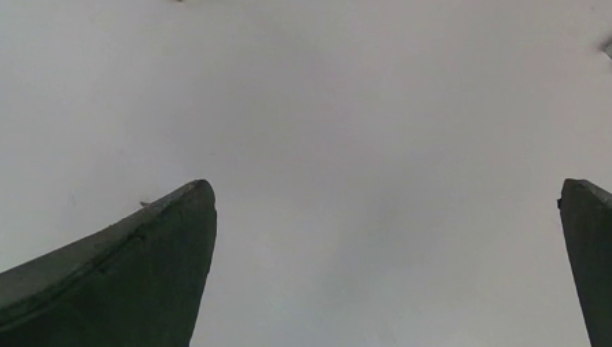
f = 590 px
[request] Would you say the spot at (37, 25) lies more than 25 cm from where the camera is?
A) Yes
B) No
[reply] A) Yes
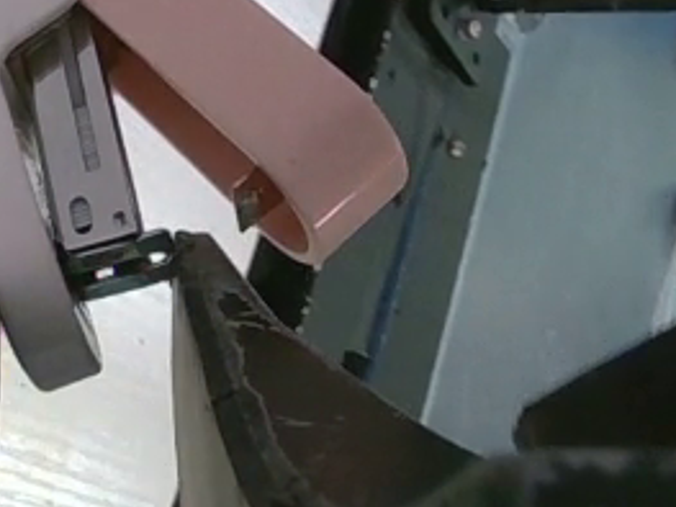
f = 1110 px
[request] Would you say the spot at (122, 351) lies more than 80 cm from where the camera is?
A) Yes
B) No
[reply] B) No
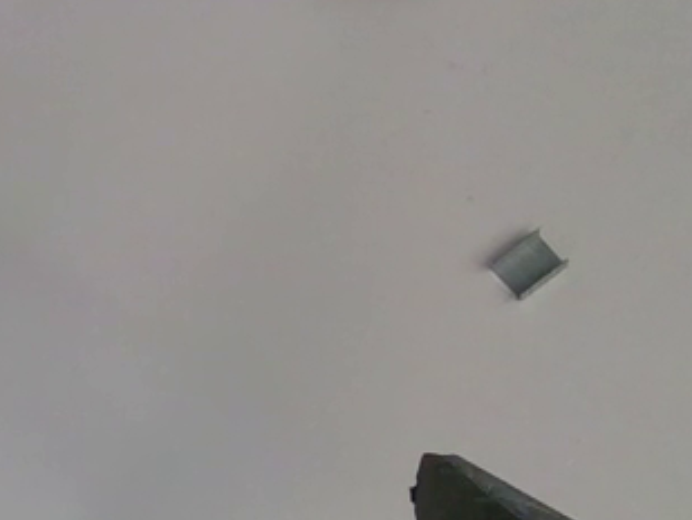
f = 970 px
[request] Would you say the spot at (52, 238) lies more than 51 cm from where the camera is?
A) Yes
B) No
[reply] B) No
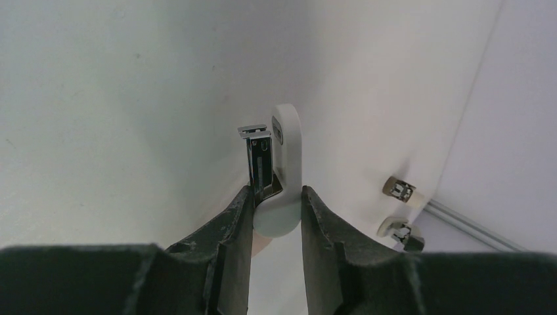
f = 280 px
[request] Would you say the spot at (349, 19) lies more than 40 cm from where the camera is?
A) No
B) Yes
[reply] A) No
